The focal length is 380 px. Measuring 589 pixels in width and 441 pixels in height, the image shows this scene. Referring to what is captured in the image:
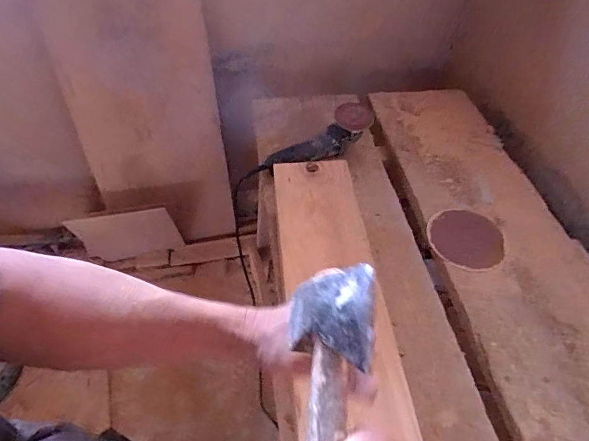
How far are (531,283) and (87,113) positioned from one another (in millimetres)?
1430

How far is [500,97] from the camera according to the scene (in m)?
1.17

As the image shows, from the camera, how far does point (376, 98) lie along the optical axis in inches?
50.93

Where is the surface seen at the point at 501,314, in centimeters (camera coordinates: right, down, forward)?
(39.8, 18.0, 73.3)

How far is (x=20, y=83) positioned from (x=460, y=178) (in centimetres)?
136.3

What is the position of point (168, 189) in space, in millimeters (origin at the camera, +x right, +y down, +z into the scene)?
(-500, -123, 1530)

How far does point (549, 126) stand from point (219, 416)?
4.314 ft

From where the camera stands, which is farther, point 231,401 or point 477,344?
point 231,401

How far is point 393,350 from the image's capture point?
0.55 metres

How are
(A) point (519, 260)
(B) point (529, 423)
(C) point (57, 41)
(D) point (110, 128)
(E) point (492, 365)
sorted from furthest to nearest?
(D) point (110, 128), (C) point (57, 41), (A) point (519, 260), (E) point (492, 365), (B) point (529, 423)

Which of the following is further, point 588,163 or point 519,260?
point 588,163

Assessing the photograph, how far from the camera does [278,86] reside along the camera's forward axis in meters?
1.50

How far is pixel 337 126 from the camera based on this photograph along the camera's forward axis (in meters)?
1.01

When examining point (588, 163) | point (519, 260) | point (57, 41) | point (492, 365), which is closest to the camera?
point (492, 365)

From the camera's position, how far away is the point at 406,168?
1.04 meters

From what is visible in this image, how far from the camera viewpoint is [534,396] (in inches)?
25.15

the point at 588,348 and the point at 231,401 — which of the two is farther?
the point at 231,401

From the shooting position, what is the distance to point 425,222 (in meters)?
0.90

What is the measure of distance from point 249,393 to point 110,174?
36.90 inches

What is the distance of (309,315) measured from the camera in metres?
0.22

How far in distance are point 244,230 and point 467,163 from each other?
91.2 centimetres

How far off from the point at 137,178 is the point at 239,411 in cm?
92.0

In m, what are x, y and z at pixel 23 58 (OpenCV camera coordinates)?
(-0.839, -0.502, 1.200)
